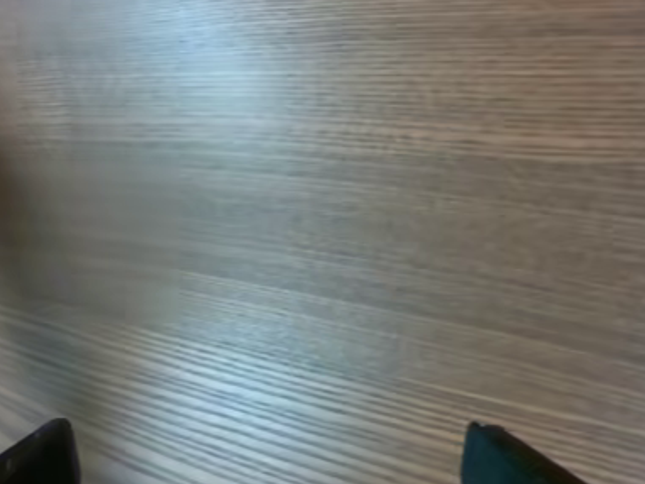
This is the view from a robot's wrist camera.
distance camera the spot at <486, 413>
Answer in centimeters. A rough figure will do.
About 28 centimeters from the camera.
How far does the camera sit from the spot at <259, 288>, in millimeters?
Depth: 320 millimeters.
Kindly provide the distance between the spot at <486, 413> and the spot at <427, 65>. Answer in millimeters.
About 175 millimeters.
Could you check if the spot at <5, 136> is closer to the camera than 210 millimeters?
No
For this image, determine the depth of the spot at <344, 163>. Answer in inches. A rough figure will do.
Somewhere near 11 inches.
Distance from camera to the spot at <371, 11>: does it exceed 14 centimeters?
Yes
